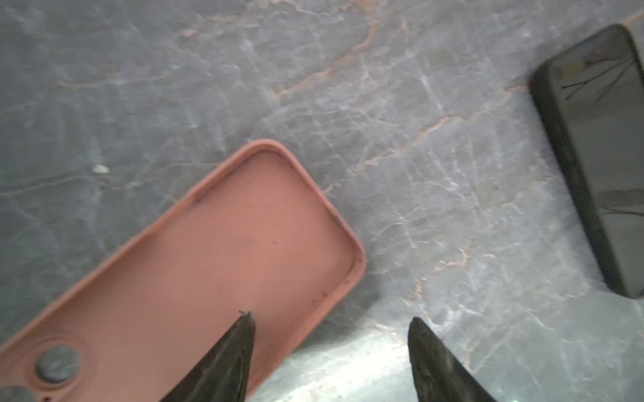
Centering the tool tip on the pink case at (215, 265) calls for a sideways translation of 5 centimetres left.
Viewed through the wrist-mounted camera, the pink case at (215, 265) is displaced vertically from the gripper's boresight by 2 centimetres up.
